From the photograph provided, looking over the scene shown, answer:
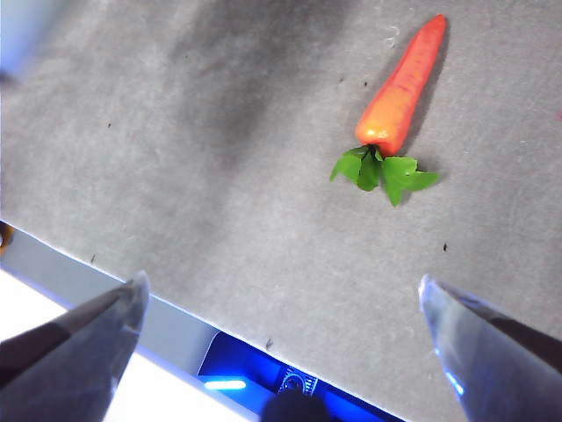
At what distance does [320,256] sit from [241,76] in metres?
0.212

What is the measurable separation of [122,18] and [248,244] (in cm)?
35.9

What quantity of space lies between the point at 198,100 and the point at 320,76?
137mm

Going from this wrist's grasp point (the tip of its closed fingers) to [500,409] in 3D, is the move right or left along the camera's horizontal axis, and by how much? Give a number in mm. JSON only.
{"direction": "right", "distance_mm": 48}

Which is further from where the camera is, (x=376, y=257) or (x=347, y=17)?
(x=347, y=17)

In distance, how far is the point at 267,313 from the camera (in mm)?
343

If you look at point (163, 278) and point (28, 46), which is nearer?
point (163, 278)

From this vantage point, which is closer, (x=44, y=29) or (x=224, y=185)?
(x=224, y=185)

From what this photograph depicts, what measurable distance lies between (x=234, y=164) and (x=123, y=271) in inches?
6.18

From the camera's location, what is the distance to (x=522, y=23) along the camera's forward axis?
1.094 ft

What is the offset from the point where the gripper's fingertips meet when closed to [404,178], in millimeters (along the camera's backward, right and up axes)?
(-170, 89, 50)

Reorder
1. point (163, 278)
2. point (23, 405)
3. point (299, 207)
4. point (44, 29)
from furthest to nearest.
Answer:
point (44, 29), point (163, 278), point (299, 207), point (23, 405)

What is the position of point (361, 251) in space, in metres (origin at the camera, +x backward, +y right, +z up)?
(-0.330, 0.061, -0.034)

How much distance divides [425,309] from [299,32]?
14.09 inches

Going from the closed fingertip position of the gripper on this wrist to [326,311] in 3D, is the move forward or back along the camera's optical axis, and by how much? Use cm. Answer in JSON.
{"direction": "forward", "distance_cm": 19.2}

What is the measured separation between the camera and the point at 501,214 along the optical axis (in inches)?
11.84

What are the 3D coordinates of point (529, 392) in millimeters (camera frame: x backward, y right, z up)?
(-80, 49, -37)

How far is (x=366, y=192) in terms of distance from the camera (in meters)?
0.342

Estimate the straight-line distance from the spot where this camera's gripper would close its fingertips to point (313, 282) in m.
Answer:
0.207

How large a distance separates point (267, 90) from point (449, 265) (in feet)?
0.786

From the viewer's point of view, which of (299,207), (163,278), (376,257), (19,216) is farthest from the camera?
(19,216)

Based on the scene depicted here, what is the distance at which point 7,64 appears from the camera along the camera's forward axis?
1.879ft

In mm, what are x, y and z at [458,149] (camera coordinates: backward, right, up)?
(-325, 139, 49)

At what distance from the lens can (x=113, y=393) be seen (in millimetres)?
100

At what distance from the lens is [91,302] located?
10.4cm

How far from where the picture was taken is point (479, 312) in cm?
10.4

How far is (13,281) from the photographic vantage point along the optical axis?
45.9 cm
